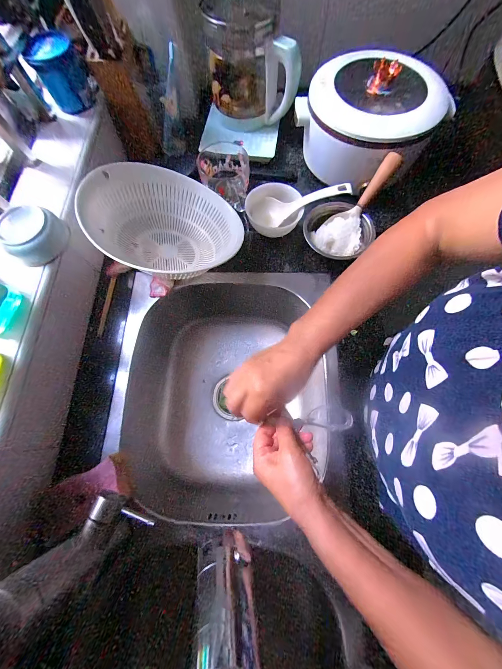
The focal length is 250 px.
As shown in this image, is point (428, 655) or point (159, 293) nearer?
point (428, 655)

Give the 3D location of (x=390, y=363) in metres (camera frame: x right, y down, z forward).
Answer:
(0.177, 0.037, 0.320)

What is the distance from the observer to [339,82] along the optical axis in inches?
18.88

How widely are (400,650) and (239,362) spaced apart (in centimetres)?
49.7

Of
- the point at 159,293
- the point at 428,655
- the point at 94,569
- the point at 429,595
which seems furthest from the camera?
the point at 159,293

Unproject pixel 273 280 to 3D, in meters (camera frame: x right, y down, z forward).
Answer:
(0.045, -0.109, 0.513)

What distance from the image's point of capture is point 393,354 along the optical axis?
12.37 inches

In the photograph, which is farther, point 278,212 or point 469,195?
point 278,212

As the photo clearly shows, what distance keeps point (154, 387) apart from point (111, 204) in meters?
0.381

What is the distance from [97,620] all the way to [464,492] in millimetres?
342

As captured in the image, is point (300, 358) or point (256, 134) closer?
point (300, 358)

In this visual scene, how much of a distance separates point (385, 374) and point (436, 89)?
1.825 ft

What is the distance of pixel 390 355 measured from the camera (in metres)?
0.322

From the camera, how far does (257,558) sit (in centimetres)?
39.1

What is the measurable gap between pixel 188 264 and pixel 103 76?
41.0cm

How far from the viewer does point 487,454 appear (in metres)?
0.185

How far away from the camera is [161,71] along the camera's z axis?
0.529 m

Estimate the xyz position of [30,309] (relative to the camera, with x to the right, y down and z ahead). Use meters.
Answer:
(-0.356, -0.041, 0.405)

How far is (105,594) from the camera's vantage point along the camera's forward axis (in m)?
0.259

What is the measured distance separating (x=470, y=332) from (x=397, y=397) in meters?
0.108

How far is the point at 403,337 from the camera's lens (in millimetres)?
288

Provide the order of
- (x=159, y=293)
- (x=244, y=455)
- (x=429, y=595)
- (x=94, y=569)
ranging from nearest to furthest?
(x=429, y=595) → (x=94, y=569) → (x=159, y=293) → (x=244, y=455)

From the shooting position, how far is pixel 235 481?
0.529 m
